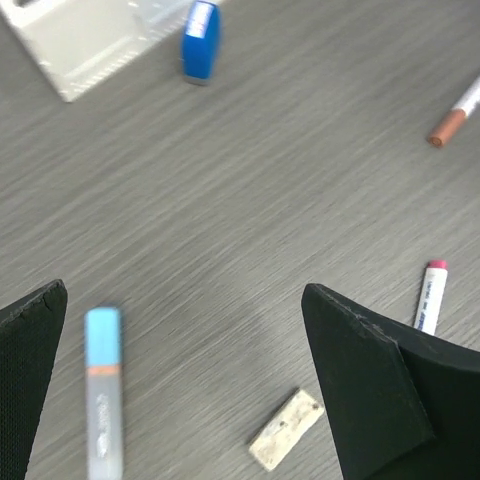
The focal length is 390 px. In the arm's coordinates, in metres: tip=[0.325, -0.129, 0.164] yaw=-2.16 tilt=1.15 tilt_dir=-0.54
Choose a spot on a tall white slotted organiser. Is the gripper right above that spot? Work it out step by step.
Tall white slotted organiser: at (79, 40)
Spot straight below the gripper: (212, 320)
Gap right in the picture ≈ -0.092 m
Gap up in the picture ≈ 0.201 m
Picture right, in the arm's axes = (cos(yaw), sin(yaw)) = (cos(-2.16), sin(-2.16)) = (-0.556, -0.831)
Picture up, in the arm's axes = (-sin(yaw), cos(yaw)) = (0.831, -0.556)
Move = gap right × picture right + gap up × picture up = -0.092 × (-0.556, -0.831) + 0.201 × (0.831, -0.556) = (0.218, -0.035) m
New position = tip + move = (0.325, -0.129) + (0.218, -0.035) = (0.543, -0.164) m
Length of the move = √(0.218² + (-0.035)²) = 0.221 m
Lined up (within 0.02 m)? 0.221 ≥ 0.02, so no
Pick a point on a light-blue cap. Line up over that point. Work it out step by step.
Light-blue cap: at (101, 320)
Spot straight below the gripper: (212, 320)
Gap right in the picture ≈ -0.077 m
Gap up in the picture ≈ -0.001 m
Picture right, in the arm's axes = (cos(yaw), sin(yaw)) = (cos(-2.16), sin(-2.16)) = (-0.556, -0.831)
Picture up, in the arm's axes = (-sin(yaw), cos(yaw)) = (0.831, -0.556)
Move = gap right × picture right + gap up × picture up = -0.077 × (-0.556, -0.831) + (-0.001) × (0.831, -0.556) = (0.042, 0.065) m
New position = tip + move = (0.325, -0.129) + (0.042, 0.065) = (0.367, -0.064) m
Length of the move = √(0.042² + 0.065²) = 0.077 m
Lined up before the move (within 0.02 m)? 0.077 ≥ 0.02, so no
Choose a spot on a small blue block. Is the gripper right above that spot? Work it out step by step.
Small blue block: at (201, 37)
Spot straight below the gripper: (212, 320)
Gap right in the picture ≈ -0.001 m
Gap up in the picture ≈ 0.198 m
Picture right, in the arm's axes = (cos(yaw), sin(yaw)) = (cos(-2.16), sin(-2.16)) = (-0.556, -0.831)
Picture up, in the arm's axes = (-sin(yaw), cos(yaw)) = (0.831, -0.556)
Move = gap right × picture right + gap up × picture up = -0.001 × (-0.556, -0.831) + 0.198 × (0.831, -0.556) = (0.165, -0.109) m
New position = tip + move = (0.325, -0.129) + (0.165, -0.109) = (0.490, -0.238) m
Length of the move = √(0.165² + (-0.109)²) = 0.198 m
Lined up (within 0.02 m)? 0.198 ≥ 0.02, so no
